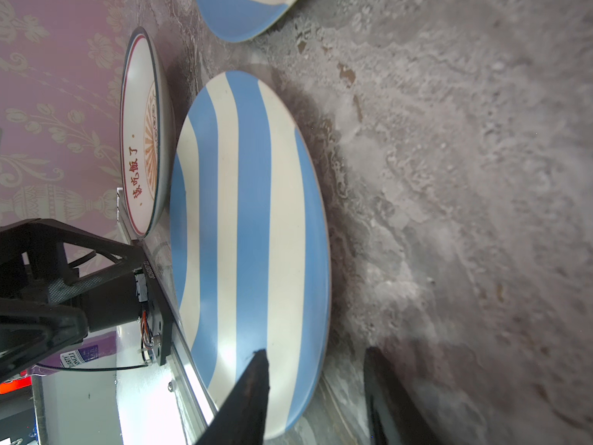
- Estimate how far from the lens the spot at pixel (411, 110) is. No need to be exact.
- About 80 mm.
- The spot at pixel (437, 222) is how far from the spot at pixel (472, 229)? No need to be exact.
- About 10 mm.
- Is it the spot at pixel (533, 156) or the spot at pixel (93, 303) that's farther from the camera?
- The spot at pixel (93, 303).
